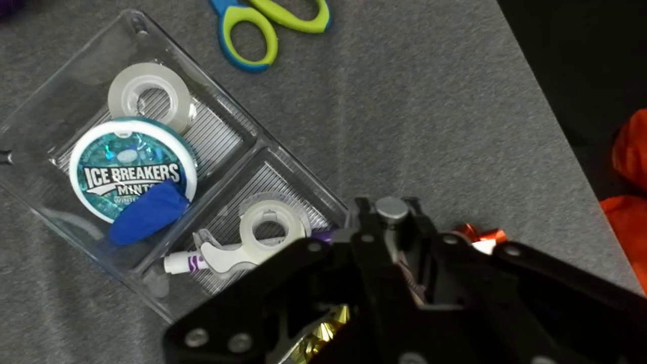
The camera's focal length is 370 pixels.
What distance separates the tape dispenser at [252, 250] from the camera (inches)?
10.2 in
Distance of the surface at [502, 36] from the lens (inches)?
13.9 in
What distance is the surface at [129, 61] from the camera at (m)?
0.274 m
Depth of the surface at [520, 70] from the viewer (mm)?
359 mm
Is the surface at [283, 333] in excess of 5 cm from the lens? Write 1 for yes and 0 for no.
1
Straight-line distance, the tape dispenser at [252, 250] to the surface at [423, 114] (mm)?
192 mm
